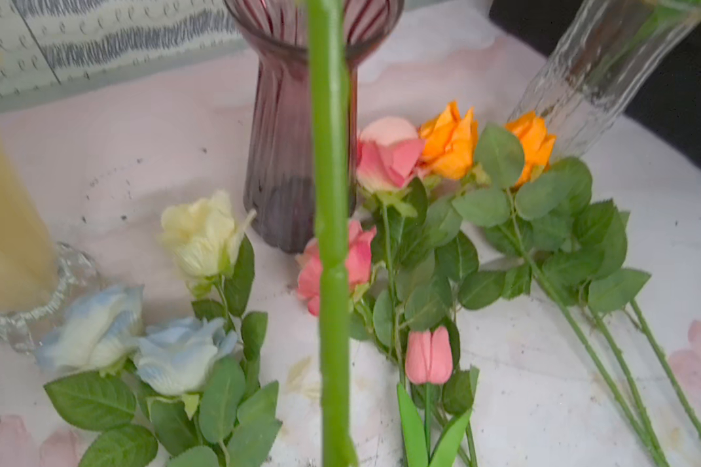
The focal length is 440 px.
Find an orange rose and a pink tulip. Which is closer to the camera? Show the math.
Orange rose: at (451, 136), depth ≈ 37.9 cm
Pink tulip: at (429, 354), depth ≈ 34.4 cm
Comparison: 34.4 < 37.9
Closer: pink tulip
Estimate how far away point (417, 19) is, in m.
0.543
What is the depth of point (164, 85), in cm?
47.0
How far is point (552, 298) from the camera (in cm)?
41.5
